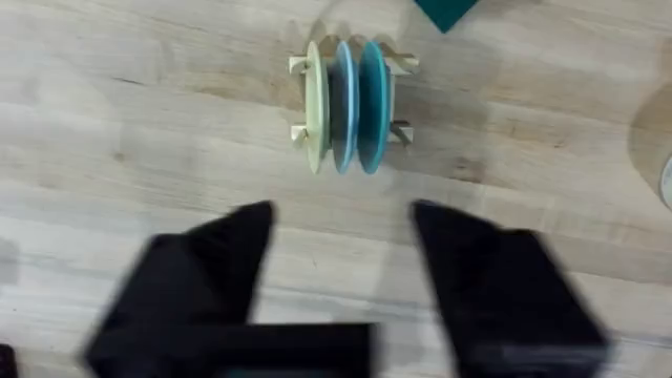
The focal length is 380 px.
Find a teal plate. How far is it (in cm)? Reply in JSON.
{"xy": [374, 72], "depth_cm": 30.5}
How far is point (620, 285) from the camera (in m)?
0.477
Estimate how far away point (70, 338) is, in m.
0.509
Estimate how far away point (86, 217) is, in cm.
44.8
